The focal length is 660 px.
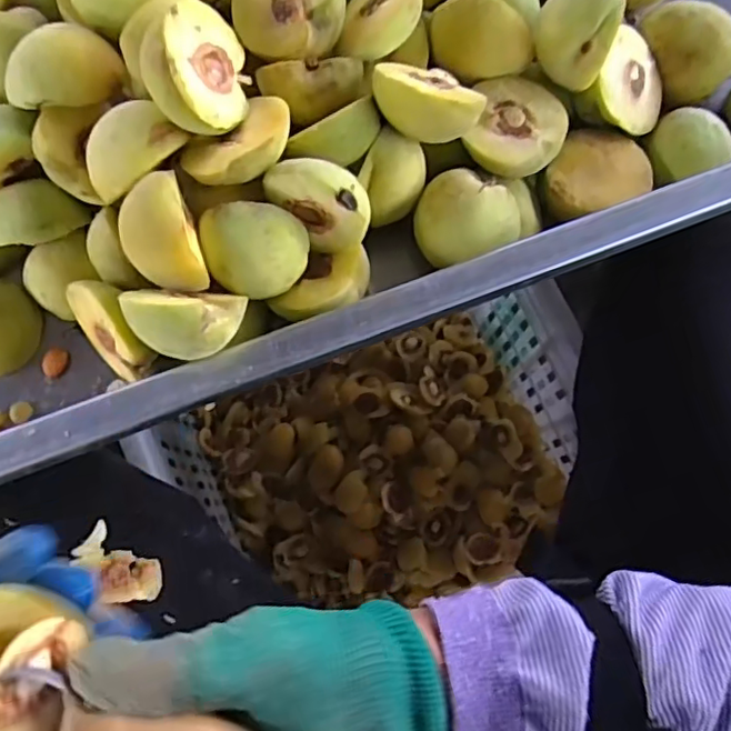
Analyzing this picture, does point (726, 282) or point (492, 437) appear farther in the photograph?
point (492, 437)

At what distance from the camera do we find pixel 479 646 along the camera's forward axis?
0.25 meters

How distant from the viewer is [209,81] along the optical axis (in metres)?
0.31

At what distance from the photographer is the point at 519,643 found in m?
0.25

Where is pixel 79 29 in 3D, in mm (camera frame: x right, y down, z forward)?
(-144, -170, 332)

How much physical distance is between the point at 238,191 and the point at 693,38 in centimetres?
28.4

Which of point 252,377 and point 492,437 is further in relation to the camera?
point 492,437

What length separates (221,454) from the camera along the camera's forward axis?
26.75 inches

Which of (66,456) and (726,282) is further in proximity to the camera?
(726,282)

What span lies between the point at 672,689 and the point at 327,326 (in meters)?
0.21

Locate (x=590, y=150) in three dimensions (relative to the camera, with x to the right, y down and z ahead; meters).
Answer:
(0.133, -0.127, 0.388)

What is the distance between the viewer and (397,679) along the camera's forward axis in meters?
0.23

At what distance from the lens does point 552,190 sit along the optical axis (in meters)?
0.38

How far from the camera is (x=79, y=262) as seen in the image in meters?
0.36

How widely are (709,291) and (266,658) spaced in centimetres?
33.6

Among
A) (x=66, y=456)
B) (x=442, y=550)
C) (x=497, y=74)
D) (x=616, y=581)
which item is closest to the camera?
(x=616, y=581)

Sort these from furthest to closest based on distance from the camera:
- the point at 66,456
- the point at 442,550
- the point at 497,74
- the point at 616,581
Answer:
1. the point at 442,550
2. the point at 497,74
3. the point at 66,456
4. the point at 616,581

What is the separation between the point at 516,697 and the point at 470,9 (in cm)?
33.7

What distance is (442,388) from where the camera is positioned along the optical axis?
66.0 cm

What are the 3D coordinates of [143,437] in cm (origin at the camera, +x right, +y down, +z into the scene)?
(-16.5, 5.3, 49.0)

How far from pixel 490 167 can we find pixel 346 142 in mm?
86

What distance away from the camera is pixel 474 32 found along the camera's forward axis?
1.187 ft

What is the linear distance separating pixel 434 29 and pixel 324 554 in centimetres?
48.1
